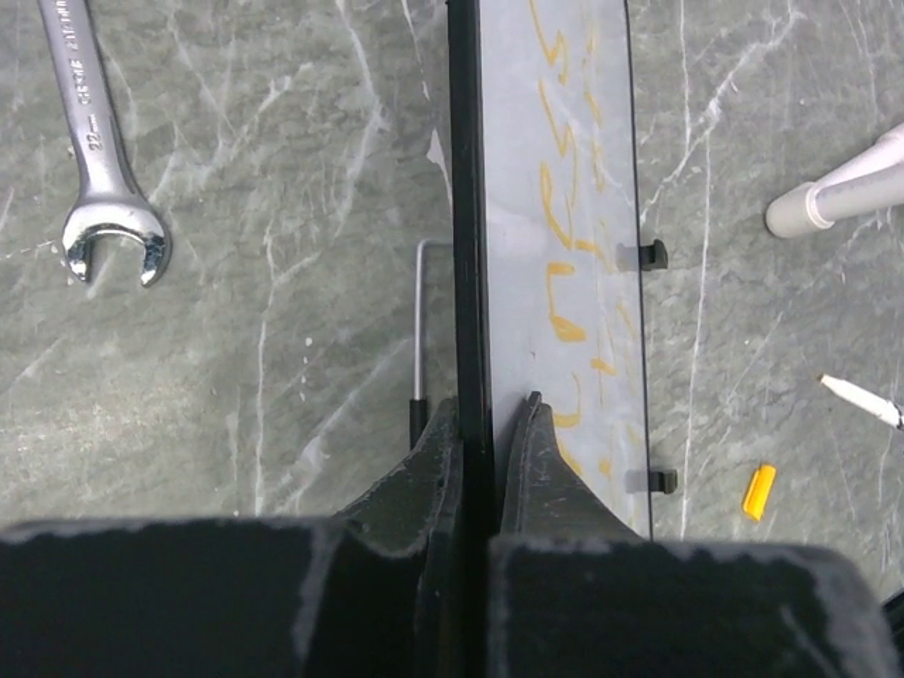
If you want to line up with the silver wrench, is it a left or a right move?
Answer:
Looks like left.
Does the yellow marker cap lie left or right of the jaws?
Answer:
For the yellow marker cap, it's right.
How far ahead of the fingertips is the yellow marker cap, measured along the gripper's pointing direction? Give it in meters. A rough figure will do.
Answer:
0.14 m from the fingertips.
Robot self-check: advance 0.22 m in gripper direction; still short of the silver wrench?
Answer:
no
